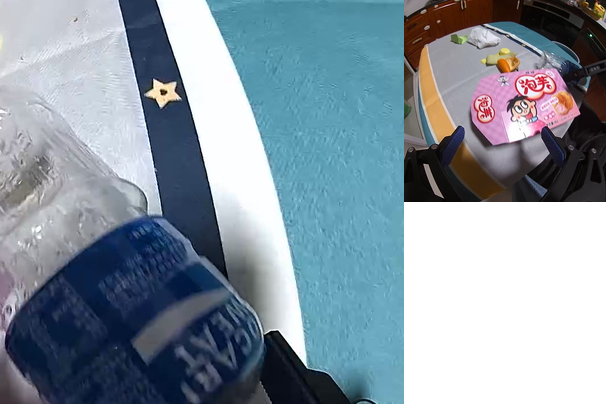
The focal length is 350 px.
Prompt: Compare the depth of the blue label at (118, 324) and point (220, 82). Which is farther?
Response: point (220, 82)

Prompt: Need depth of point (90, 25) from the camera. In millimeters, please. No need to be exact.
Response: 172

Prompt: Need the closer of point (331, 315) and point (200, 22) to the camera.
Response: point (331, 315)

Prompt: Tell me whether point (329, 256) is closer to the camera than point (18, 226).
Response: No.

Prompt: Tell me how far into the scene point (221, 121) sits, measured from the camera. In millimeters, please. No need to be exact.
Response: 149

